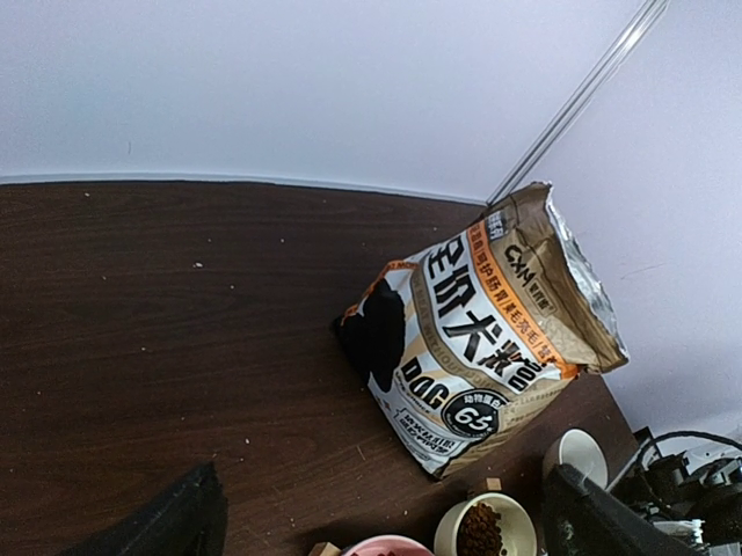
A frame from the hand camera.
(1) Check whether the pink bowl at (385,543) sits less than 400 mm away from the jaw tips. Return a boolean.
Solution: true
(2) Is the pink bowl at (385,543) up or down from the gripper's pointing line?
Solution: down
